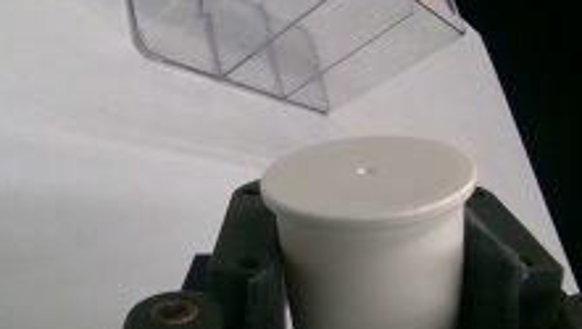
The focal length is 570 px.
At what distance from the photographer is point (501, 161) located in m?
0.534

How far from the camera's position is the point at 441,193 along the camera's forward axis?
0.263ft

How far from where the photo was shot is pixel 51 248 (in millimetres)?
173

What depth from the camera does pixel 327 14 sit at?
237 millimetres

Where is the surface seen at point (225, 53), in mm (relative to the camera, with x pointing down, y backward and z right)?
(-47, -253, -28)

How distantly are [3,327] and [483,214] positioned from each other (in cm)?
13.0

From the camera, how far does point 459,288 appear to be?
0.283ft

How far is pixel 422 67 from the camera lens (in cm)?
47.2

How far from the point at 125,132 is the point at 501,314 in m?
0.166

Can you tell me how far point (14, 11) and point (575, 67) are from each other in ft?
2.496

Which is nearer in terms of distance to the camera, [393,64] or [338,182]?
[338,182]

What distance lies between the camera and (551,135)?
2.573ft

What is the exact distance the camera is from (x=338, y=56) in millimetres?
267

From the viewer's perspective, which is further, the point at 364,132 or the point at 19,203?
the point at 364,132

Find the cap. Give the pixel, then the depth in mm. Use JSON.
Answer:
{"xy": [370, 180], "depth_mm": 86}

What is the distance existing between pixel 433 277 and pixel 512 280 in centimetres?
1.1

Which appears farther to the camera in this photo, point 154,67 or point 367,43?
point 367,43

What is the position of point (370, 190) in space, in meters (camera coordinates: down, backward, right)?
(0.004, -0.083, 0.012)
